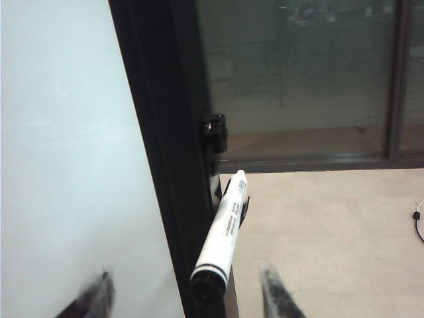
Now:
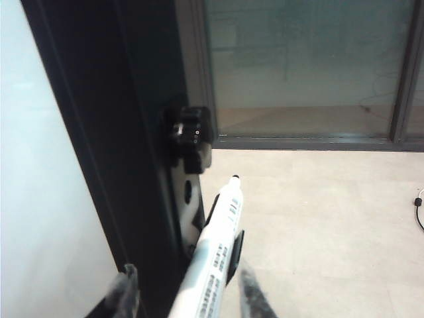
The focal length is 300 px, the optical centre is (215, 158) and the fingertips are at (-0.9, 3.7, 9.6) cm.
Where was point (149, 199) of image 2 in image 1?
[192, 169]
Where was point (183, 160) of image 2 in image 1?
[211, 145]
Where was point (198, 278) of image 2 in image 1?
[223, 215]
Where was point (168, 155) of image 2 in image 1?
[203, 142]
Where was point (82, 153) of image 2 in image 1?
[151, 141]
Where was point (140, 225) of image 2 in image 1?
[186, 187]
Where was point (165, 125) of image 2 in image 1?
[200, 125]
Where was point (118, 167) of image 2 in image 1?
[175, 150]
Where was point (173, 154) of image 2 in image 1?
[205, 142]
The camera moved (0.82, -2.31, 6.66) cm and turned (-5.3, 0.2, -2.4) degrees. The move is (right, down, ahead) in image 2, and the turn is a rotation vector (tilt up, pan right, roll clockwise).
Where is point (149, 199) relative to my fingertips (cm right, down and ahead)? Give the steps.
In image 1: (192, 169)
Lens distortion: small
With the camera's turn undone = (192, 169) rotated by (5.3, -0.2, 2.4) degrees = (191, 140)
Shift in y = 140 - 199 = -59 px
Pixels from centre = 140 - 158 = -18 px
Depth = (focal length × move down - pixels from centre × move ahead) / shift = (300 × (-2.31) - (-18) × 6.66) / (-59) = (-693 - (-119.88)) / (-59) = -573.12 / (-59) = 9.7 cm
Right of the camera = (x - centre x) × depth / focal length = (149 - 215) × 9.7 / 300 = -2.1 cm
Down from the camera = (y - centre y) × depth / focal length = (199 - 158) × 9.7 / 300 = 1.3 cm
Offset = (right, down, depth) - fingertips = (-2.1, 1.3, 9.7) - (-0.9, 3.7, 9.6) = (-1.2, -2.4, 0.1) cm
Is that point where the fingertips would close? no
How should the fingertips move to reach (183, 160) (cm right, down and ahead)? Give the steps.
In image 1: (211, 145)
Lens distortion: small
With the camera's turn undone = (211, 145) rotated by (5.3, -0.2, 2.4) degrees = (211, 117)
Shift in y = 117 - 160 = -43 px
Pixels from centre = 117 - 158 = -41 px
Depth = (focal length × move down - pixels from centre × move ahead) / shift = (300 × (-2.31) - (-41) × 6.66) / (-43) = (-693 - (-273.06)) / (-43) = -419.94 / (-43) = 9.8 cm
Right of the camera = (x - centre x) × depth / focal length = (183 - 215) × 9.8 / 300 = -1.0 cm
Down from the camera = (y - centre y) × depth / focal length = (160 - 158) × 9.8 / 300 = 0.1 cm
Offset = (right, down, depth) - fingertips = (-1.0, 0.1, 9.8) - (-0.9, 3.7, 9.6) = (-0.1, -3.6, 0.2) cm
Is that point where the fingertips would close? no
